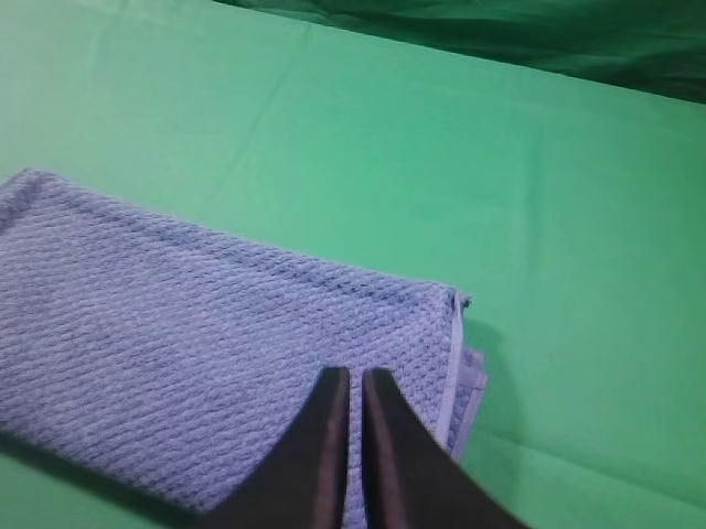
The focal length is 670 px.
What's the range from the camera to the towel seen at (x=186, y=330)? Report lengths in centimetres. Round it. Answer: Approximately 47 cm
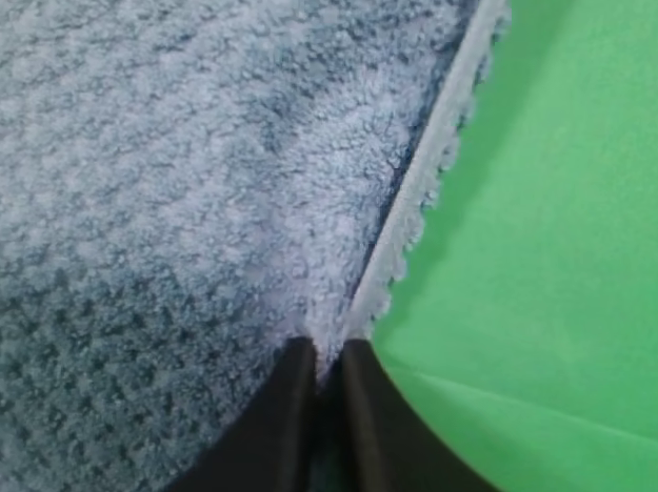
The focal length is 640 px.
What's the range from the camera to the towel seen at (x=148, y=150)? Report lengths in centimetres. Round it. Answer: Approximately 15 cm
